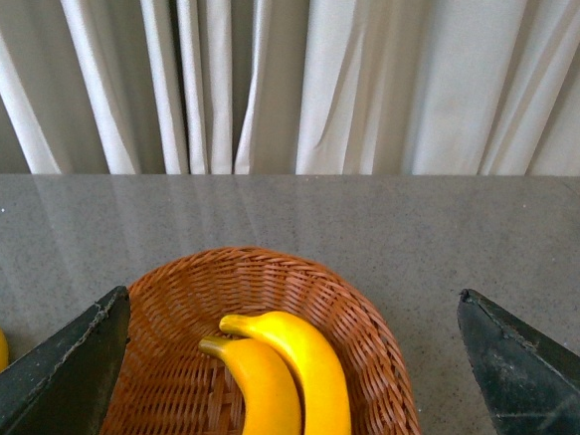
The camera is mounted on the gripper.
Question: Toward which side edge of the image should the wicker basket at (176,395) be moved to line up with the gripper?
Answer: right

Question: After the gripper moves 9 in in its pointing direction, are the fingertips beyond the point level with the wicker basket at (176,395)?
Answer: yes

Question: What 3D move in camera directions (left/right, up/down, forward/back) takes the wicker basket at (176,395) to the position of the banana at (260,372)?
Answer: right: 2.6 in; up: 1.1 in; back: 1.0 in

